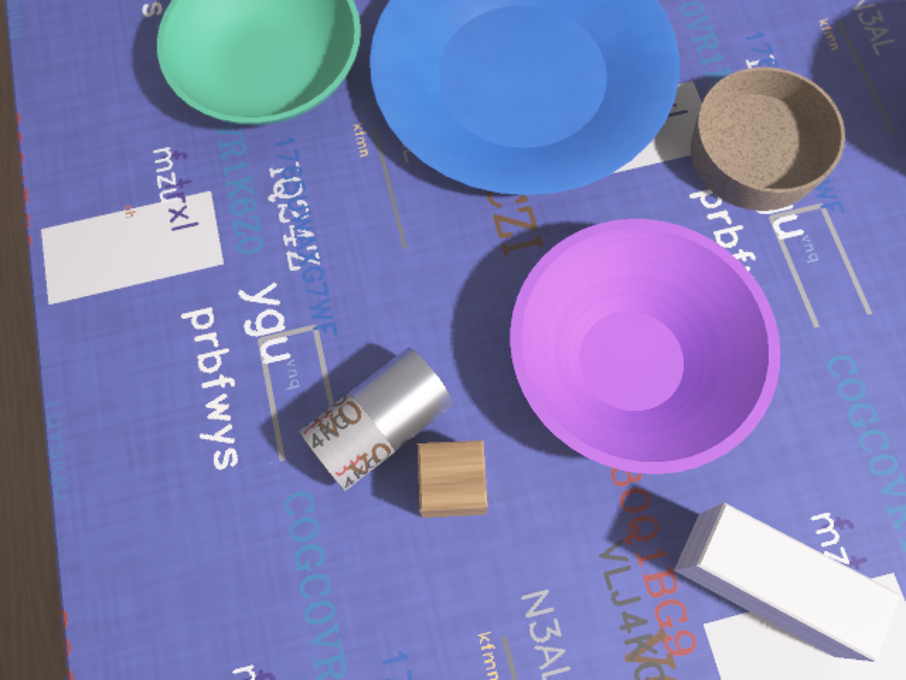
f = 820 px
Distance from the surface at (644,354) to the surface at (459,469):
108 millimetres
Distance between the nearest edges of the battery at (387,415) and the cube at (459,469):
6 millimetres
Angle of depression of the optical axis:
71°
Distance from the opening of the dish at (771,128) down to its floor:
18 millimetres
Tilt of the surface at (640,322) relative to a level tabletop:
0°
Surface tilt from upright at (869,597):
90°
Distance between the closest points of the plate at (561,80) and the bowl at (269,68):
7 millimetres
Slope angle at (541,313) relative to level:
46°
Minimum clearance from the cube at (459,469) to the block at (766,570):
84 millimetres
